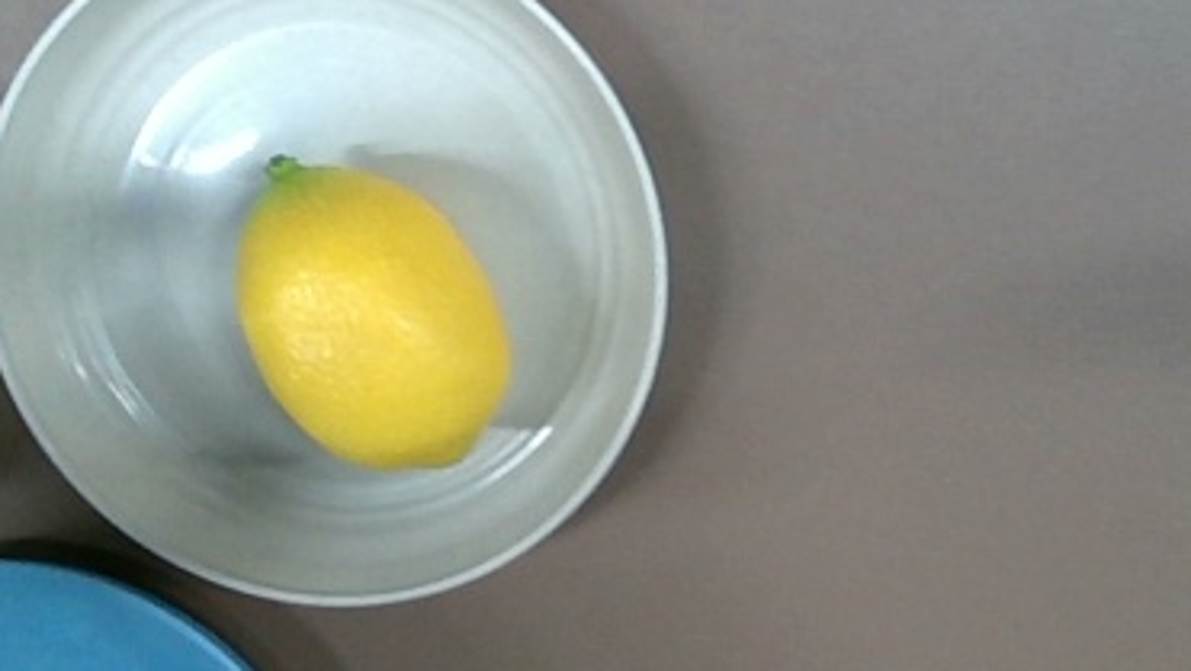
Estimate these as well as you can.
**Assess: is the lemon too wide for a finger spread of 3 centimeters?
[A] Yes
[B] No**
A

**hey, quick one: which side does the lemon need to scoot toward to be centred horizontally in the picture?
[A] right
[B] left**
A

